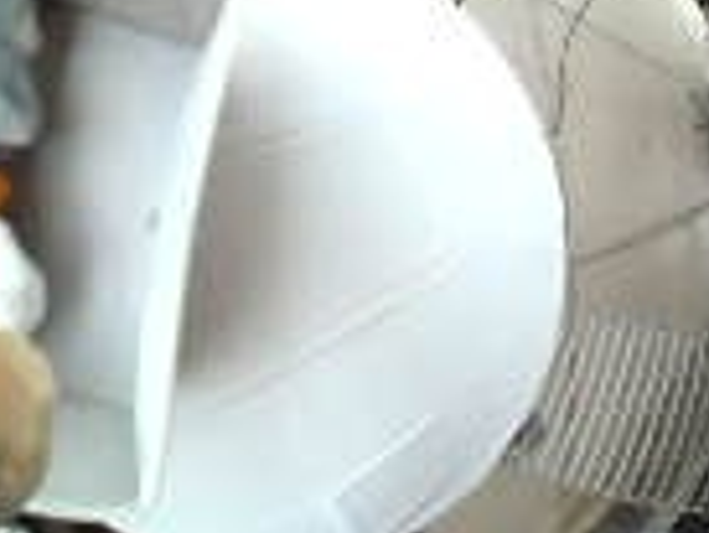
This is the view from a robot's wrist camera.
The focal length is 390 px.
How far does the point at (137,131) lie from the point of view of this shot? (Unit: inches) around 13.4 inches
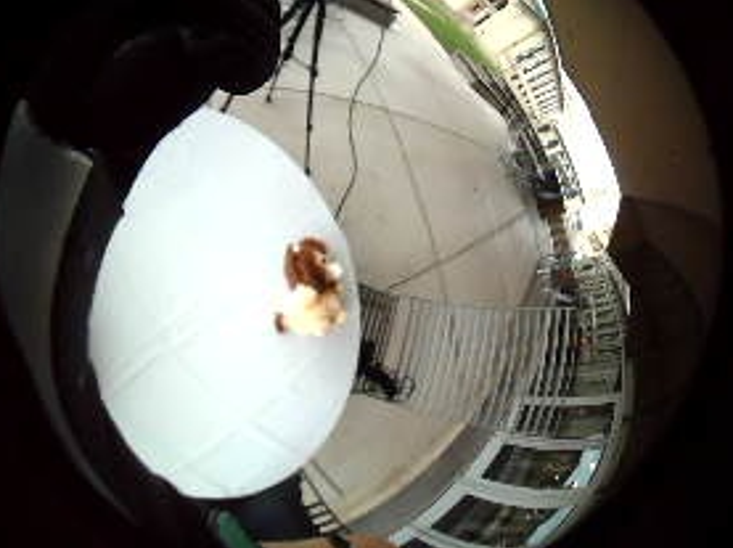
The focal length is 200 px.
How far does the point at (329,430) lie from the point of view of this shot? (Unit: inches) around 12.5 inches
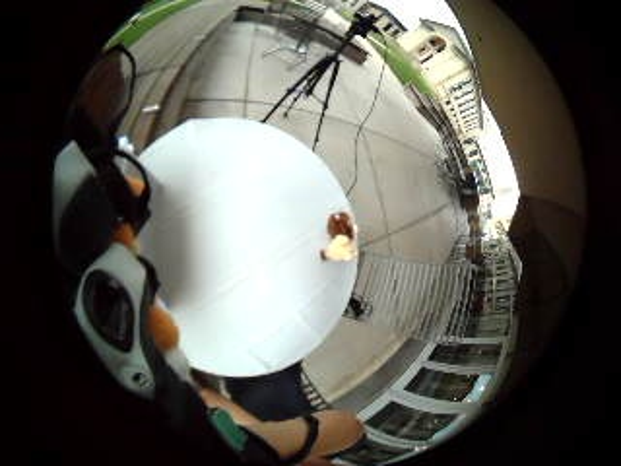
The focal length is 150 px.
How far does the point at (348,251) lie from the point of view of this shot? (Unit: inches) around 16.6 inches
